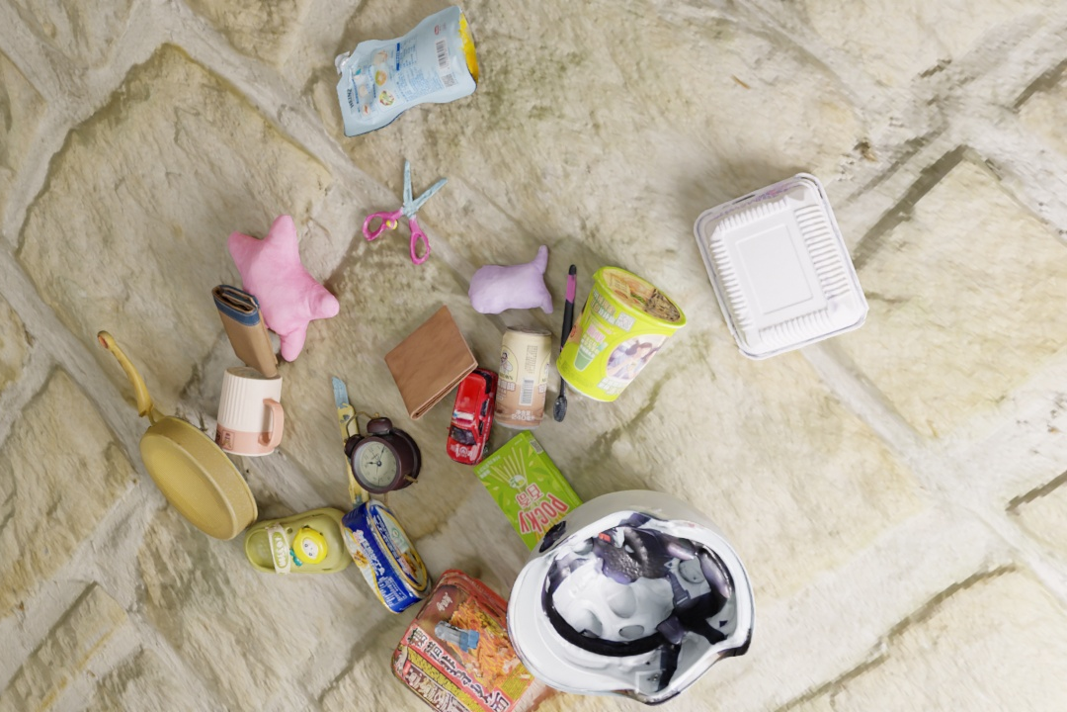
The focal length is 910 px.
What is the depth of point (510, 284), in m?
1.065
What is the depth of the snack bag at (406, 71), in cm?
111.1
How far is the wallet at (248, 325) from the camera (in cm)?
120.6
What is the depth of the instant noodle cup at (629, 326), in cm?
100.7
